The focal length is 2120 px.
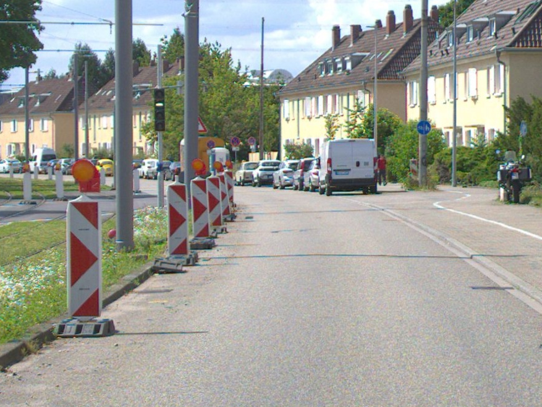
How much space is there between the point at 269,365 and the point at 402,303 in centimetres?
589

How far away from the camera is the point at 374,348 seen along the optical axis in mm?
15970

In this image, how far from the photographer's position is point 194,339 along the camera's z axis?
17110 millimetres

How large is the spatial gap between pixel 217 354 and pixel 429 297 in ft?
19.6

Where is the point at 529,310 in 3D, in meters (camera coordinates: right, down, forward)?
(2.39, 0.98, 19.46)

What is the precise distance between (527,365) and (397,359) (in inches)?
39.2

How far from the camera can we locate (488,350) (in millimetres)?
15816

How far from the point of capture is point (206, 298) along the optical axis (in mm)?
22198

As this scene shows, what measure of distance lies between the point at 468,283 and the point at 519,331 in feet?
21.9

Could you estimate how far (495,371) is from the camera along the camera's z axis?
47.4ft

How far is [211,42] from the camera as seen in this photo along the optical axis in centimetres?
6078

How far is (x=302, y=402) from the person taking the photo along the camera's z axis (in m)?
12.5

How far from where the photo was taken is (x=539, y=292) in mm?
22463

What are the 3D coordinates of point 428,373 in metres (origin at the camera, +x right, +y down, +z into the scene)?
(1.05, 1.12, 14.12)

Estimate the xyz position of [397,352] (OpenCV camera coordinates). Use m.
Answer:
(0.93, 1.09, 15.59)

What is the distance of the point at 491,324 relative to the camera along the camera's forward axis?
18005mm
